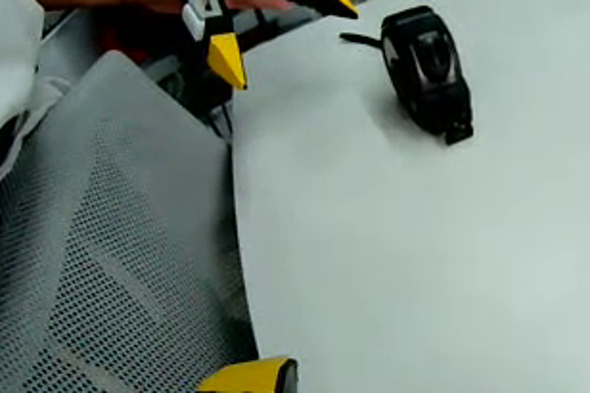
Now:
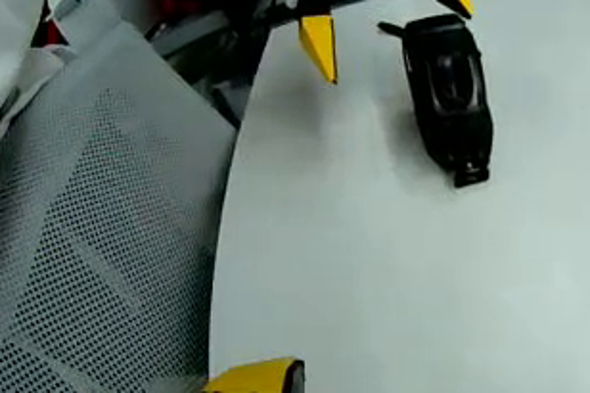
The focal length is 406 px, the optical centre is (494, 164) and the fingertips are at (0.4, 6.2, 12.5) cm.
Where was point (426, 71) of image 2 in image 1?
[410, 52]
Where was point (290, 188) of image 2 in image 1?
[298, 176]
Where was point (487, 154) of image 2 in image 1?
[469, 114]
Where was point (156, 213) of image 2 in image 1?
[168, 224]
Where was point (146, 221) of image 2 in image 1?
[160, 232]
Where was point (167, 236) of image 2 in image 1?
[182, 245]
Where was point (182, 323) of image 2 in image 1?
[211, 324]
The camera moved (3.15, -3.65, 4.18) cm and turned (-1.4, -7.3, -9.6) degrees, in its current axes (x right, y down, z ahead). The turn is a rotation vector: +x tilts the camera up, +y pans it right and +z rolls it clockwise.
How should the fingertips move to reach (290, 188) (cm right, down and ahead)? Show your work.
Match in image 1: (298, 176)
Lens distortion: significant, but it mostly cancels in the depth
Without the rotation = (298, 176) rotated by (1.4, 7.3, 9.6) degrees = (360, 139)
Disparity in x = 360 - 290 = 70 px
Pixels from centre = 360 - 494 = -134 px
Depth = (focal length × move right - pixels from centre × move ahead) / disparity = (406 × 3.15 - (-134) × 4.18) / 70 = (1278.9 - (-560.12)) / 70 = 1839.02 / 70 = 26.3 cm
Right of the camera ≈ -14.5 cm
Down from the camera ≈ 1.7 cm
From the fingertips = (right, down, depth) - fingertips = (-14.5, 1.7, 26.3) - (0.4, 6.2, 12.5) = (-14.9, -4.5, 13.8) cm
Would closing now pinch that exact spot? no
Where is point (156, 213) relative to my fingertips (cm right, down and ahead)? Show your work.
Match in image 1: (168, 224)
Lens distortion: too large to triangulate
Depth ≈ 21.1 cm
Right of the camera ≈ -23.8 cm
Down from the camera ≈ 3.4 cm
From the fingertips = (right, down, depth) - fingertips = (-23.8, 3.4, 21.1) - (0.4, 6.2, 12.5) = (-24.2, -2.8, 8.6) cm
Would closing now pinch that exact spot? no
